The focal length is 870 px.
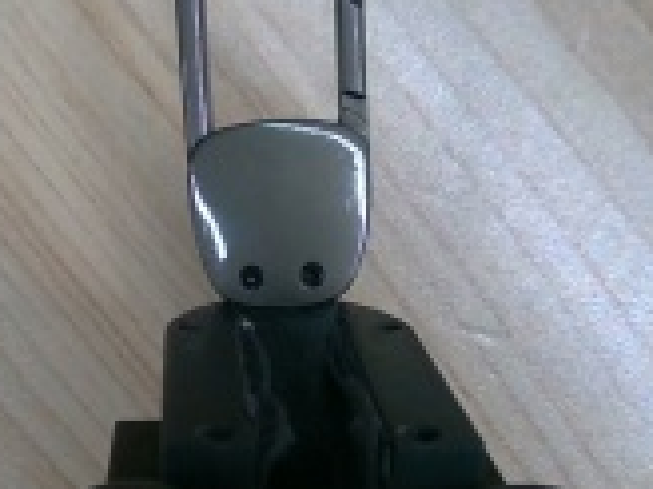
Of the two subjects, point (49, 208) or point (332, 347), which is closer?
point (332, 347)

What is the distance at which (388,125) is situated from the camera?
0.446ft

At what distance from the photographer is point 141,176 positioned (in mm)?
133

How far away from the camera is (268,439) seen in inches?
3.16

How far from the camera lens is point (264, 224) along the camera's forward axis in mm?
81

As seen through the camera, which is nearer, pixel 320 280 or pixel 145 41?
pixel 320 280

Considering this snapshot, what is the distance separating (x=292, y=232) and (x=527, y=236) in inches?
2.53

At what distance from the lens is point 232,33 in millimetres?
135

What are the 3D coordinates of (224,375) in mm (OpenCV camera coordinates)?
(-9, 12, 77)

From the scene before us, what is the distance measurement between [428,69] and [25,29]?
0.062m

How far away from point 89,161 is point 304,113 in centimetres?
3.4

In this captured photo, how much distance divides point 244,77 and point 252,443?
0.253 feet

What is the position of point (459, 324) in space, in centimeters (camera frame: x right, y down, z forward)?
(2.0, 1.2, 13.5)

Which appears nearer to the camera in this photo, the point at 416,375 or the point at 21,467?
the point at 416,375

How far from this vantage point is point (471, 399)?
13.4 cm

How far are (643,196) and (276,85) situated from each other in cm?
5.7

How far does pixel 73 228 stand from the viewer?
13.2 cm

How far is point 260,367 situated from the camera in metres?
0.082

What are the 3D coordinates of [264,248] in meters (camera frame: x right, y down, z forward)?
(-0.006, 0.000, 0.081)

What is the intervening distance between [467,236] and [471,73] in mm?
25

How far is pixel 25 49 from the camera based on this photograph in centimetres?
13.3
